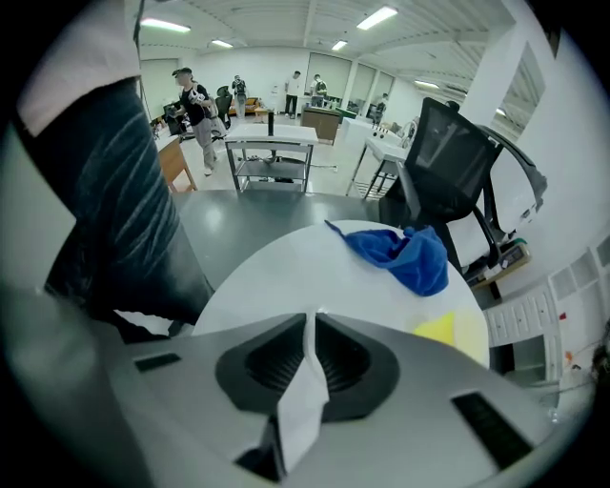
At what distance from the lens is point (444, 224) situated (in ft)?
2.180

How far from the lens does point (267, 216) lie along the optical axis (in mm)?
1076

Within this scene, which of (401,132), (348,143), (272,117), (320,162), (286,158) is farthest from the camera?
(401,132)

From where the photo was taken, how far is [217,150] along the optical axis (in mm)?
2144

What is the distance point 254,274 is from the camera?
171 millimetres

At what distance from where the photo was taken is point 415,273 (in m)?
0.180

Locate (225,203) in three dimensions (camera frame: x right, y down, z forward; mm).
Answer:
(-736, -329, 1093)

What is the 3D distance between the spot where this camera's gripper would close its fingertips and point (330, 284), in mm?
77

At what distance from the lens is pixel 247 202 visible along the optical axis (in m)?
1.133

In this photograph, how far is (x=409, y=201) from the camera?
36.6 centimetres

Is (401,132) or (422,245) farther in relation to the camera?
(401,132)

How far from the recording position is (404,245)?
0.188 metres

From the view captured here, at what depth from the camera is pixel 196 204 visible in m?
1.045

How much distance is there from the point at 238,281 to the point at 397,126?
5.426 metres

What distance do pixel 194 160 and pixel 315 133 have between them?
2.321 meters

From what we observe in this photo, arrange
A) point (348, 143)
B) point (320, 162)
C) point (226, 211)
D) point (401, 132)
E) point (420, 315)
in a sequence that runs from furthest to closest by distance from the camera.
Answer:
point (401, 132) → point (348, 143) → point (320, 162) → point (226, 211) → point (420, 315)

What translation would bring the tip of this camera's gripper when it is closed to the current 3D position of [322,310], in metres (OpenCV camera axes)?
(0.020, 0.027, 0.052)

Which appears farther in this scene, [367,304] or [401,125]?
[401,125]

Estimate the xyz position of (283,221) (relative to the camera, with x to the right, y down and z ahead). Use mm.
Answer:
(-215, -156, 1075)

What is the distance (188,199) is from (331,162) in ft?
7.044

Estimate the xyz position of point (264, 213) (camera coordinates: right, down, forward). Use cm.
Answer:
(-37.5, -23.1, 109.5)

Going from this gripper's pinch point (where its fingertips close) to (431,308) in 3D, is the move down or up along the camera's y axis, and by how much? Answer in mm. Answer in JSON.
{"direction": "down", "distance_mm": 49}

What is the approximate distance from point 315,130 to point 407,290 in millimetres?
3299

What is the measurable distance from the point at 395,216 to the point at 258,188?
4.185 feet

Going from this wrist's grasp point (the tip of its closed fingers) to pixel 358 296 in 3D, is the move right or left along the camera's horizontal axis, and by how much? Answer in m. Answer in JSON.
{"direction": "right", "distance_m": 0.067}

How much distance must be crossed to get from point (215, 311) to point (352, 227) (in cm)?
23.0

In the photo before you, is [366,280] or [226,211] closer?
[366,280]
